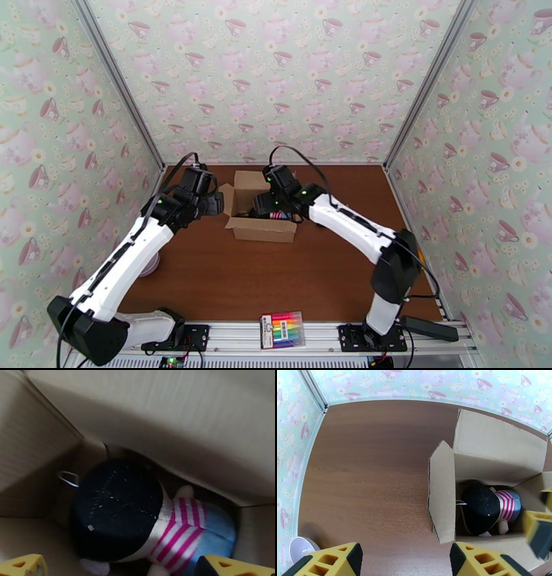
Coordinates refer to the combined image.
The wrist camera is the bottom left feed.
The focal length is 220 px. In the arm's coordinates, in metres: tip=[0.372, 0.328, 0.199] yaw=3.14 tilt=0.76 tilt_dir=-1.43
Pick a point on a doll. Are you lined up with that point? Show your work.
Doll: pixel (121, 508)
Where the gripper would land if lowered straight down: (143, 539)
Gap right in the image ≈ -0.018 m
Gap up in the image ≈ 0.028 m
Image right, in the arm's axes = (cos(yaw), sin(yaw)) = (cos(3.14), sin(3.14)) = (-1.000, 0.002)
Image up, in the arm's axes = (-sin(yaw), cos(yaw)) = (-0.002, -1.000)
Move = gap right × image right + gap up × image up = -0.018 × (-1.000, 0.002) + 0.028 × (-0.002, -1.000) = (0.018, -0.028) m
Goal = tip + move = (0.372, 0.328) + (0.018, -0.028) = (0.390, 0.300) m
Length of the move = √(0.018² + (-0.028)²) = 0.033 m
Lined up (within 0.02 m)? 0.033 ≥ 0.02, so no
